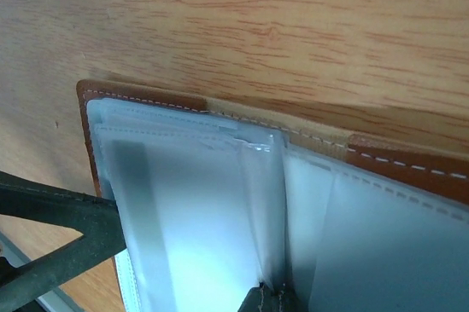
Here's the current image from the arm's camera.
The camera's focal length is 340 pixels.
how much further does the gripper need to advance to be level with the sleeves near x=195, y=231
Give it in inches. Around 0.3 in
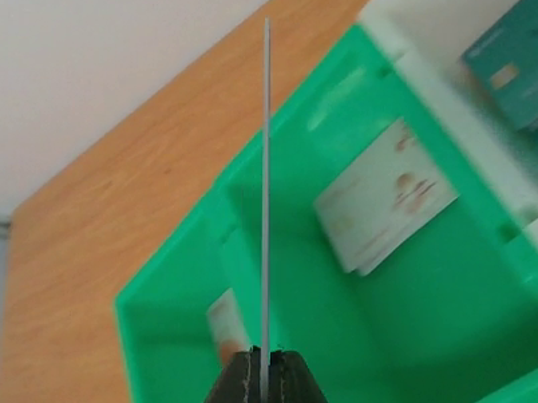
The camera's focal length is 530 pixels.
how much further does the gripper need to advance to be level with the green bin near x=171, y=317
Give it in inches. Around 8.5 in
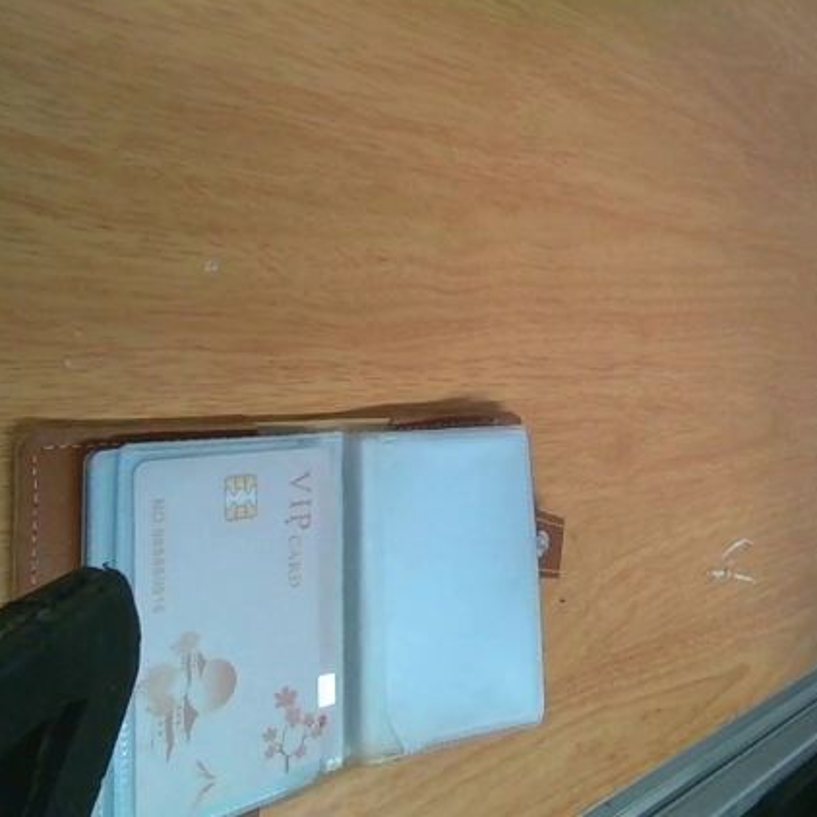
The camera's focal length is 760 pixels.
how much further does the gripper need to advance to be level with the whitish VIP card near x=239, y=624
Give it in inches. Around 2.7 in
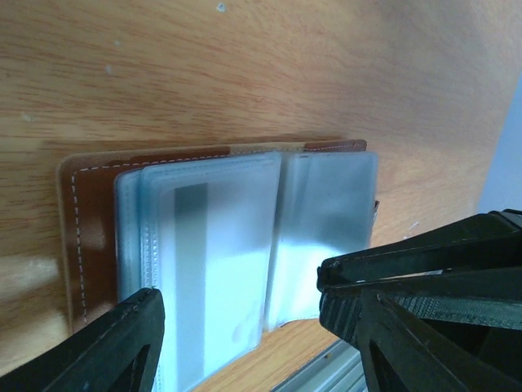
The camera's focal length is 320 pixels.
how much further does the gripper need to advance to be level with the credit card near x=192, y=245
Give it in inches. Around 0.8 in
